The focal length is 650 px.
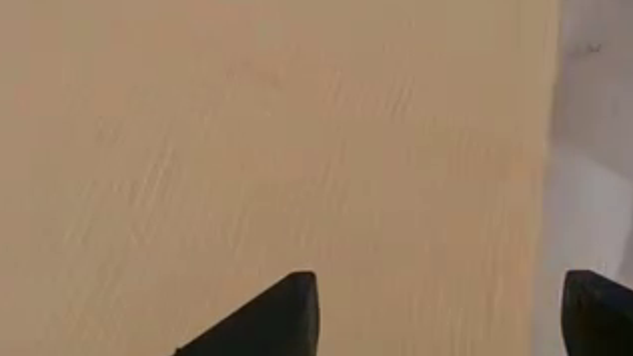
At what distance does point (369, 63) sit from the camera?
24.5 cm

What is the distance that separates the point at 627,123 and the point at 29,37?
0.23m

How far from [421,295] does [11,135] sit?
0.433ft

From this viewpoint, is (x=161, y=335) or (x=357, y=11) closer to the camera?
(x=161, y=335)

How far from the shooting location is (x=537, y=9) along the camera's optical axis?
0.940 feet

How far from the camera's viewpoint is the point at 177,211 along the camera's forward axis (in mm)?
199

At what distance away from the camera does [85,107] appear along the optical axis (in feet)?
0.68

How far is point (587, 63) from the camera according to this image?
0.925 feet

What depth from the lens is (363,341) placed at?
19.6 centimetres

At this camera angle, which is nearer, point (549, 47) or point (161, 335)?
point (161, 335)

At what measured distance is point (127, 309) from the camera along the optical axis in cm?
18.3

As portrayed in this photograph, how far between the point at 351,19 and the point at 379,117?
4.4 cm

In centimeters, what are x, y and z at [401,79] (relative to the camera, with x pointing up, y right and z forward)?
(3.8, 3.3, 24.6)

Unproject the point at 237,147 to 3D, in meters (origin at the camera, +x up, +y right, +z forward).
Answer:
(0.010, -0.025, 0.215)

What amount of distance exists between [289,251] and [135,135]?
59 mm

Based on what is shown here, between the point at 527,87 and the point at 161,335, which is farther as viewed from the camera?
the point at 527,87

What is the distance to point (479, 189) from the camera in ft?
0.77

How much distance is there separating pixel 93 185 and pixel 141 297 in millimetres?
37

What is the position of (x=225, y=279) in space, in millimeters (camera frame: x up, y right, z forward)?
(-30, -26, 194)

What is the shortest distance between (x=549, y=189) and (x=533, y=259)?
0.03m

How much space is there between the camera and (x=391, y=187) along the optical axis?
224 mm
